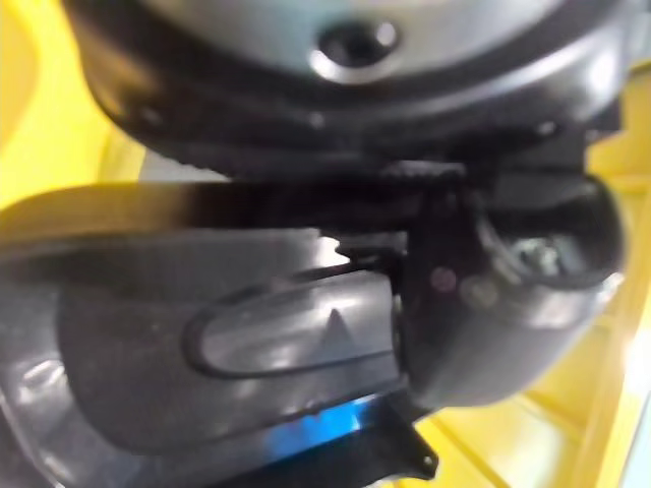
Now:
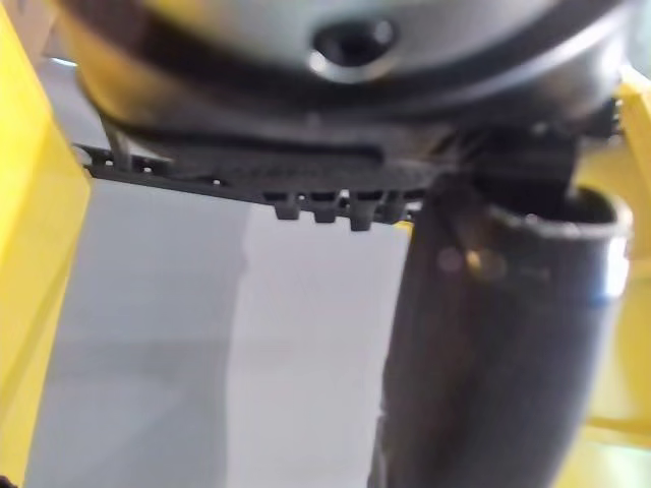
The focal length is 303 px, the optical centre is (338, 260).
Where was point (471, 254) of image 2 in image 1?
moved
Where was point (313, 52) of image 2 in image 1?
moved
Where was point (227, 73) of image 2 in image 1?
on the gripper
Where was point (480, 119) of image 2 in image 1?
on the gripper
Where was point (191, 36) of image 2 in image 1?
on the gripper
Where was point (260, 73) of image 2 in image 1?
on the gripper
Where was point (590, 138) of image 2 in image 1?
on the gripper
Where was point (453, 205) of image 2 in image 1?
on the gripper
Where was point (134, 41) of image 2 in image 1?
on the gripper
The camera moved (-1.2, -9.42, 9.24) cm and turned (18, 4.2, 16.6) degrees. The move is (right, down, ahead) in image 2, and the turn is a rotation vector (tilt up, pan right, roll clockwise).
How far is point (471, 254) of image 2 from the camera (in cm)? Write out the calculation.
Match in image 1: it moved, so can't triangulate
Depth by eye ≈ 4.8 cm
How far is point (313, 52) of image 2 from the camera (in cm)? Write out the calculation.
Match in image 1: it moved, so can't triangulate
Depth by eye ≈ 4.2 cm
